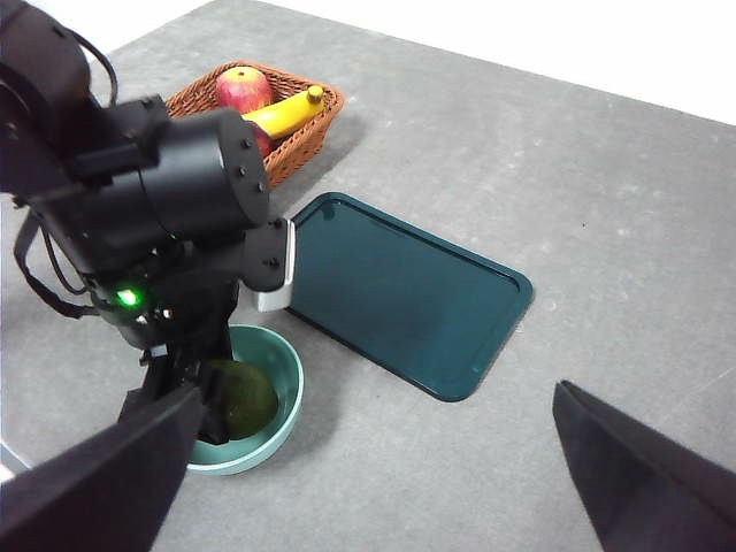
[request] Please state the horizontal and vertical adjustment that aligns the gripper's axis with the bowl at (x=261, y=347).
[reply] left: 3.7 in, then down: 5.4 in
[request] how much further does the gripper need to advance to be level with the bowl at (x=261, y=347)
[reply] 10.6 in
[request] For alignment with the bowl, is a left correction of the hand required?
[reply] yes
